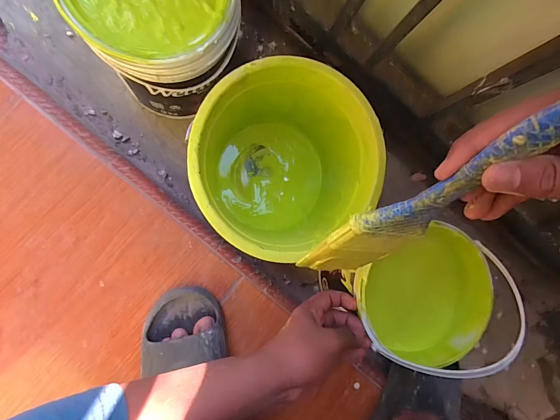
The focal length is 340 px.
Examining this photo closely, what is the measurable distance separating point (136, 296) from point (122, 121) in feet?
0.905

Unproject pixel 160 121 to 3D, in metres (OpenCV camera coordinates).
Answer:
(-0.196, -0.144, 0.561)

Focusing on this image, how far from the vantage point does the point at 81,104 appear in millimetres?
538

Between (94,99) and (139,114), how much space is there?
0.233ft

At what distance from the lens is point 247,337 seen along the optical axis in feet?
1.693

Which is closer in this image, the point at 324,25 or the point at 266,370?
the point at 266,370

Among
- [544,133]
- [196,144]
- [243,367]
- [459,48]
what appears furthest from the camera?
[459,48]

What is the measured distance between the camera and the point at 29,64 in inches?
20.89

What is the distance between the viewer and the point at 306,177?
58.4 cm

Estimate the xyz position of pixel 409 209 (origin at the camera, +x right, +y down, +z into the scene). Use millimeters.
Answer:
(90, 0, 238)

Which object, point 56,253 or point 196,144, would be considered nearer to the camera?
point 196,144

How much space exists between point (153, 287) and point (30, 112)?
298mm

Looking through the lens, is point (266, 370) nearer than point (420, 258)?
Yes

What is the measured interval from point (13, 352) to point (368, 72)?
2.052 feet

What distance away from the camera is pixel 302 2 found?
1.533ft

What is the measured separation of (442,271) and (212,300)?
331 millimetres

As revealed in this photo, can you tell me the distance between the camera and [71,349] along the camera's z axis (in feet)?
1.576

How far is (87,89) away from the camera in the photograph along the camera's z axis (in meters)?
0.543

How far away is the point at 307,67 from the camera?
1.294 feet

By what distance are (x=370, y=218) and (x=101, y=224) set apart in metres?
0.400

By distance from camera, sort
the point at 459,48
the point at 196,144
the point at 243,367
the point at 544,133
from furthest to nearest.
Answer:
the point at 459,48 > the point at 196,144 > the point at 243,367 > the point at 544,133

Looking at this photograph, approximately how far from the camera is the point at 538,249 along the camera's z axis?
1.861 ft

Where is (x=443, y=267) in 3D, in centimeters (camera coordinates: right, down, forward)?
(23.1, 8.1, 48.3)
